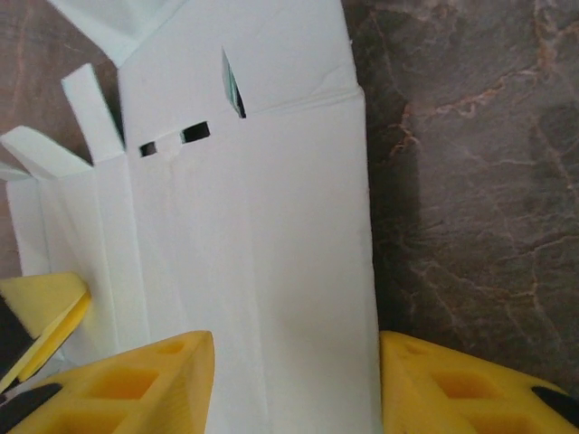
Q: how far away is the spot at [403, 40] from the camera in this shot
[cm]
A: The camera is 8.7 centimeters from the spot at [403, 40].
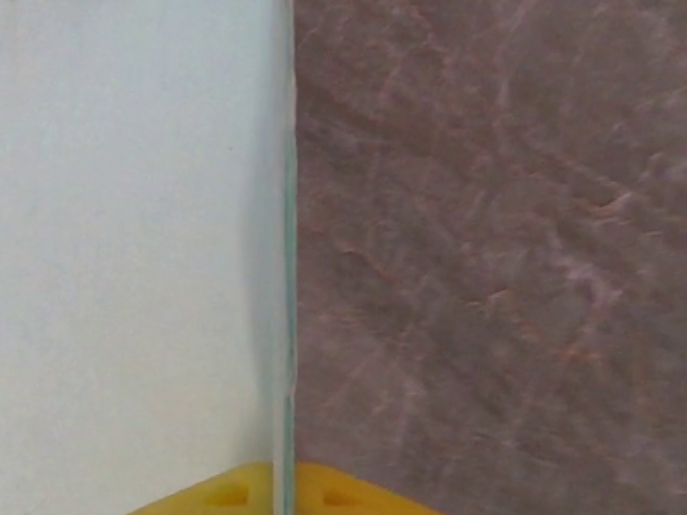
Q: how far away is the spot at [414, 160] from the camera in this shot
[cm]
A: The camera is 19.6 centimeters from the spot at [414, 160].
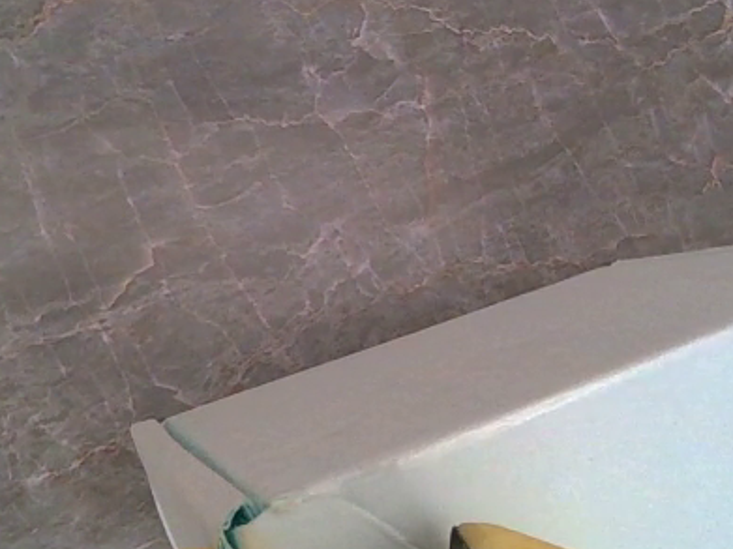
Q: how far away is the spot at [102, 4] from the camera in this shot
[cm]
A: The camera is 17.9 centimeters from the spot at [102, 4].
